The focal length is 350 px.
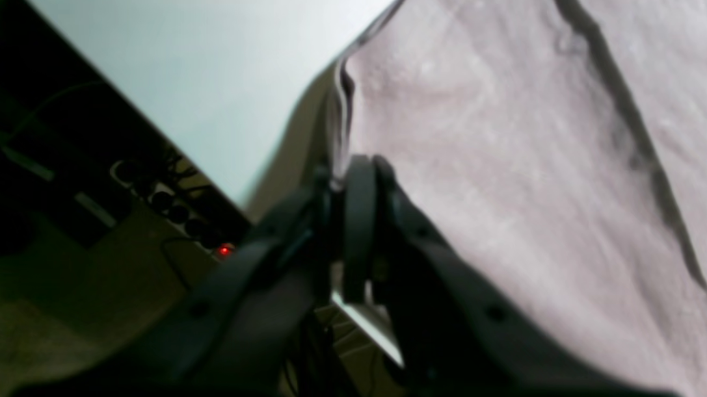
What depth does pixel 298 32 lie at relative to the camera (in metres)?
0.127

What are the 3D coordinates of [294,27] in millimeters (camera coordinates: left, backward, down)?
(21, -126, -61)

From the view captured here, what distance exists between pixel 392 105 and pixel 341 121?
2.2 centimetres

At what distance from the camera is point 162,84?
116 mm

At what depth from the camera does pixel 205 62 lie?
4.69 inches

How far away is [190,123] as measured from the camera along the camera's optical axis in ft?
0.393

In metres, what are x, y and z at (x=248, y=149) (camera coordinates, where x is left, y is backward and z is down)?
(0.038, -0.126, -0.018)

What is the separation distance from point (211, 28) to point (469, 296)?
0.116 m

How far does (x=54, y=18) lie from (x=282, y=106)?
0.074m

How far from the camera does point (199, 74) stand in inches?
4.68

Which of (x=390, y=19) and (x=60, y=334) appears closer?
(x=390, y=19)

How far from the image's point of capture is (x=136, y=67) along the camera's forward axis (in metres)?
0.113

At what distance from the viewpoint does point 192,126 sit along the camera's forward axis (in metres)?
0.120

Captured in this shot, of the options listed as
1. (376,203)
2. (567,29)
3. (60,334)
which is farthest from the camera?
(60,334)

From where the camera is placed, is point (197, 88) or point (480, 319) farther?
point (197, 88)

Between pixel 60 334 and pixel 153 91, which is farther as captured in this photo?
pixel 60 334

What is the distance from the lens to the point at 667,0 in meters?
0.175

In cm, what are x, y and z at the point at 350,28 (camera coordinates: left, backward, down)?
(0.1, -13.2, -6.4)

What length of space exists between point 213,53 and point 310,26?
1.41 inches

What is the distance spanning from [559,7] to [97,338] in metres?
0.782

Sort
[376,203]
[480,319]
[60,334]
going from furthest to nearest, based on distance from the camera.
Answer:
[60,334]
[376,203]
[480,319]

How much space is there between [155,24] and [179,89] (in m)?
0.021

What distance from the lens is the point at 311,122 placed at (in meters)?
0.131
